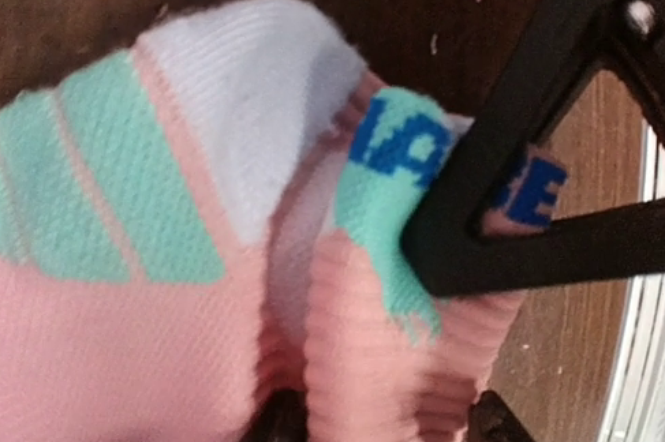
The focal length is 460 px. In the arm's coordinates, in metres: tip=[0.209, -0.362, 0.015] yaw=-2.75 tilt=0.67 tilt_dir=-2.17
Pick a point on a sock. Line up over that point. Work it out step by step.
Sock: pixel (168, 229)
Where the gripper would land: (386, 414)
Error right in the image ≈ -0.042 m
Error up in the image ≈ 0.047 m
Image right, in the arm's axes = (cos(yaw), sin(yaw)) = (cos(-2.75), sin(-2.75)) = (-0.924, -0.382)
Image up, in the arm's axes = (-sin(yaw), cos(yaw)) = (0.382, -0.924)
Move = error right × image right + error up × image up = -0.042 × (-0.924, -0.382) + 0.047 × (0.382, -0.924) = (0.057, -0.027) m
New position = tip + move = (0.209, -0.362) + (0.057, -0.027) = (0.266, -0.389) m
Distance to move = √(0.057² + (-0.027)²) = 0.063 m
Lined up to begin with (within 0.02 m)? 0.063 ≥ 0.02, so no
